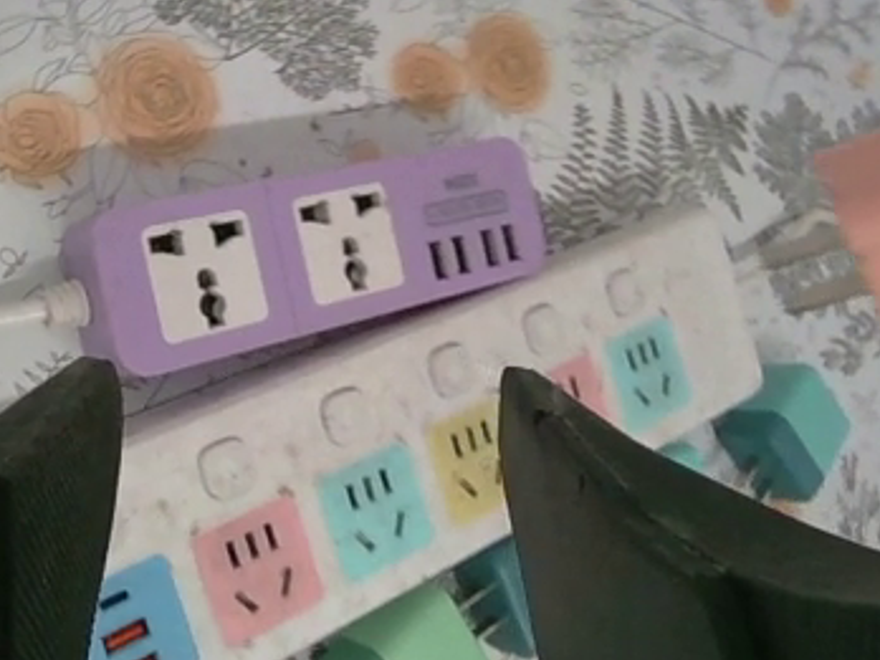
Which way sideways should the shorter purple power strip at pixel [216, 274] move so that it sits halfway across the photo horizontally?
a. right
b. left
a. right
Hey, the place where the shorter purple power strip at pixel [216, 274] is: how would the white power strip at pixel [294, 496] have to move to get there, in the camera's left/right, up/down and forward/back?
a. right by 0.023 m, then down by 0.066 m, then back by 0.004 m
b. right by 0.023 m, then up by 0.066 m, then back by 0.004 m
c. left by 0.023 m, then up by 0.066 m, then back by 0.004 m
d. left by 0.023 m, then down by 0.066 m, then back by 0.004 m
c. left by 0.023 m, then up by 0.066 m, then back by 0.004 m
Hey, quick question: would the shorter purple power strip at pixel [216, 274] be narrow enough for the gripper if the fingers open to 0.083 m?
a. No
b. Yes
b. Yes
